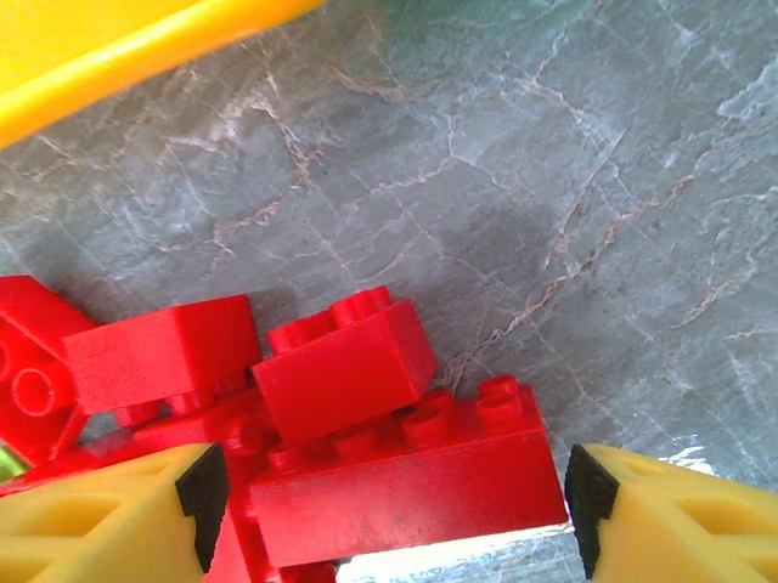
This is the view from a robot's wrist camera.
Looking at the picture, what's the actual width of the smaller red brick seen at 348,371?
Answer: Approx. 2.6 cm
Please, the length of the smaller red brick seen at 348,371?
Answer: Approx. 4.0 cm
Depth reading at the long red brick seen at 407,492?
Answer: Approx. 9.4 cm
